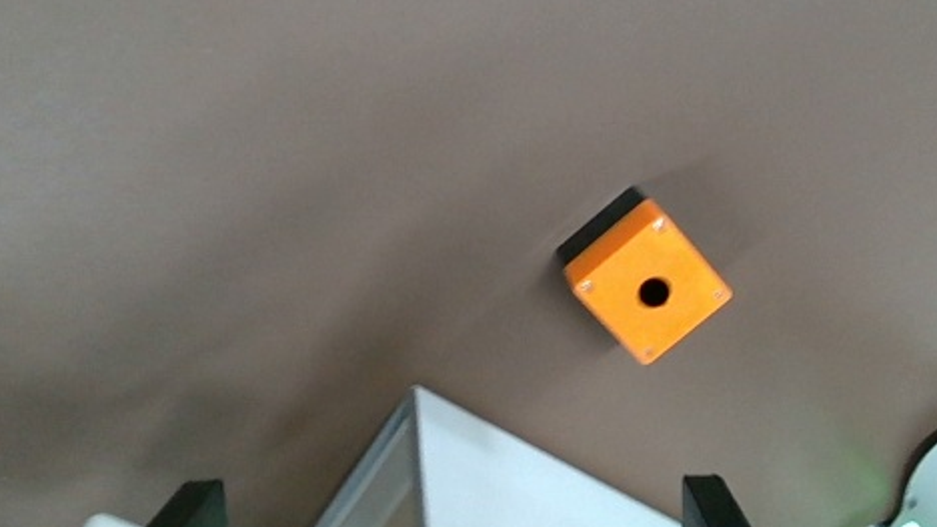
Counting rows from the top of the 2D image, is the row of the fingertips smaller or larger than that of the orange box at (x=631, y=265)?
The row number is larger for the fingertips.

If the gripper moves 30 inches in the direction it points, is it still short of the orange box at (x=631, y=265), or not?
No.

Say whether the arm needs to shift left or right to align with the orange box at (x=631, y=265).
It's right for the orange box at (x=631, y=265).

